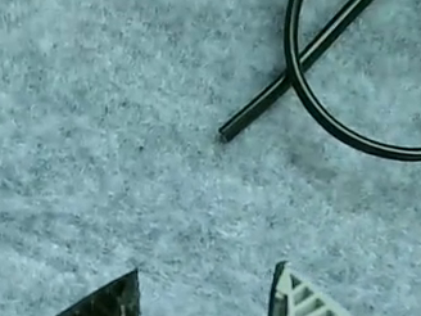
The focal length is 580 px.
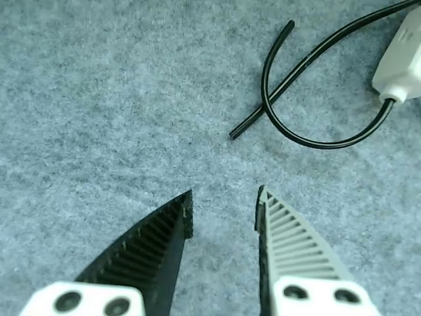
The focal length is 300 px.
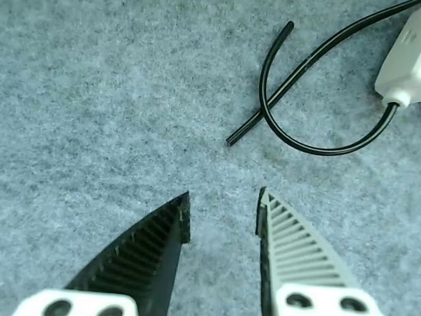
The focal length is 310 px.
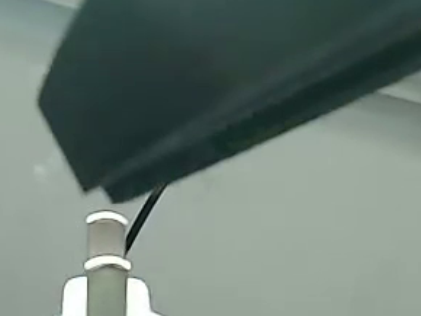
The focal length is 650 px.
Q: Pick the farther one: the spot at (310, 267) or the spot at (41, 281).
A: the spot at (310, 267)
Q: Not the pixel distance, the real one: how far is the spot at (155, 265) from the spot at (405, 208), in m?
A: 0.227m
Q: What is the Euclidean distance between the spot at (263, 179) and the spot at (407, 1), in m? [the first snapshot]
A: 0.060m
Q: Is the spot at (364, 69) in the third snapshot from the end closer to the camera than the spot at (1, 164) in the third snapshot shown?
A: nope
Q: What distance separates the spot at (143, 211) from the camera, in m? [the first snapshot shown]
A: 0.144m
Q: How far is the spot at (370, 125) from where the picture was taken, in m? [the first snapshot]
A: 0.156m
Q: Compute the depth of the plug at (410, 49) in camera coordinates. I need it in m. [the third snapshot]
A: 0.142m
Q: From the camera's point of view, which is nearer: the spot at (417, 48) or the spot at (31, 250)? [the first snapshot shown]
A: the spot at (31, 250)
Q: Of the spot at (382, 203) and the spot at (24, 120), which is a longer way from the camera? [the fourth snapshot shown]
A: the spot at (382, 203)
